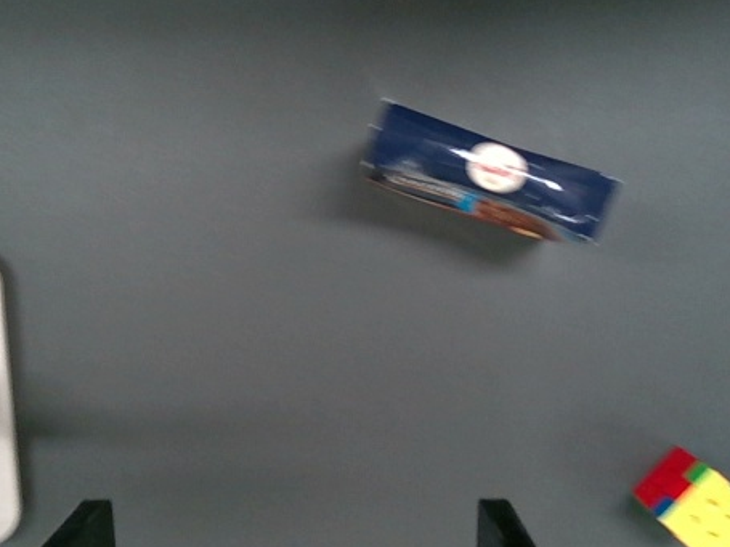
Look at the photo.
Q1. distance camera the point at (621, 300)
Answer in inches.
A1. That's 20.5 in.

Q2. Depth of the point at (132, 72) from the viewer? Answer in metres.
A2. Roughly 0.511 m.

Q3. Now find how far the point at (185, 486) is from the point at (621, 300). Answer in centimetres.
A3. Best guess: 40.4 cm.

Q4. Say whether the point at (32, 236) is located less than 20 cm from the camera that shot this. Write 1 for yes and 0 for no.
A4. 0

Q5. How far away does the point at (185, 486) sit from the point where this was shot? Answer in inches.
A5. About 20.7 in.

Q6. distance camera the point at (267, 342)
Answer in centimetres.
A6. I'd estimate 52.1 cm.

